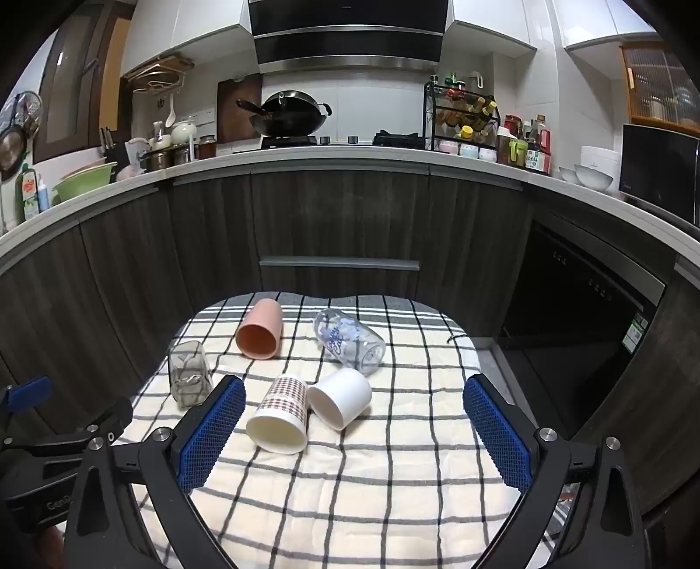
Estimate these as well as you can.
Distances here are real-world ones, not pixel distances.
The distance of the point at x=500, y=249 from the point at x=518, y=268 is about 112 millimetres.
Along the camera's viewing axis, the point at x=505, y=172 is 736 millimetres out.
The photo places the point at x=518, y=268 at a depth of 908 millimetres.
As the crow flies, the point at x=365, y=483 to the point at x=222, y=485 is 173 millimetres.
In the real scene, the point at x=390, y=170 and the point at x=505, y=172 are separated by 402 millimetres, point to point.
